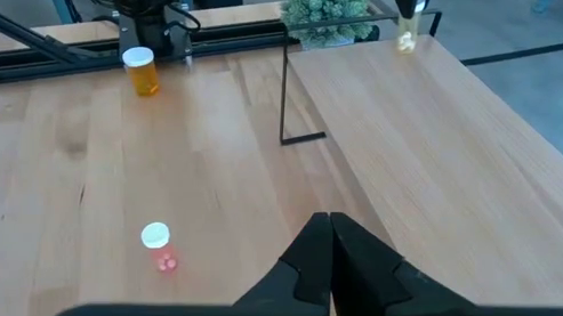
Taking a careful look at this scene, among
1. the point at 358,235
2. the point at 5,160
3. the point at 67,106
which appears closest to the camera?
the point at 358,235

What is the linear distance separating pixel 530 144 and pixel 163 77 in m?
0.569

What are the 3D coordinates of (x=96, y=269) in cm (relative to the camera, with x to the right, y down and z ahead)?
(-20.5, 12.5, 40.3)

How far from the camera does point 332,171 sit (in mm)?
519

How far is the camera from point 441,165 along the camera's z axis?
1.038ft

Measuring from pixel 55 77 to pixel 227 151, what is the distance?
367 millimetres

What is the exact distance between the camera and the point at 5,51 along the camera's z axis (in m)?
0.669

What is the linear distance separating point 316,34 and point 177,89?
0.850 ft

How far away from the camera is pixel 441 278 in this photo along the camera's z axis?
0.786ft

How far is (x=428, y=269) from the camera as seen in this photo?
9.62 inches

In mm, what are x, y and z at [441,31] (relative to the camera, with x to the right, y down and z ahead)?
(1145, -905, 2608)

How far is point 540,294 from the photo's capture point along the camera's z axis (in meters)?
0.231

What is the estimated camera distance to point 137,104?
2.000 ft

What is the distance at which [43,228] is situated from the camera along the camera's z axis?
0.439 meters

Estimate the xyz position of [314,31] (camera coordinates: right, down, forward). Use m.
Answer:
(0.057, -0.218, 0.636)

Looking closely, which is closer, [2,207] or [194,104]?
[2,207]

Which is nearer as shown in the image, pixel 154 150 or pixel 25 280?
pixel 25 280

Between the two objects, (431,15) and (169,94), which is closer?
(431,15)

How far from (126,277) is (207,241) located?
9.5 centimetres

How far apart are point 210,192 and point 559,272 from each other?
377mm

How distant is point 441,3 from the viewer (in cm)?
293.2

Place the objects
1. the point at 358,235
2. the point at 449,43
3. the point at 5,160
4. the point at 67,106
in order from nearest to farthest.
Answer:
the point at 358,235 → the point at 5,160 → the point at 67,106 → the point at 449,43

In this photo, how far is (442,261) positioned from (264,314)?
252 millimetres
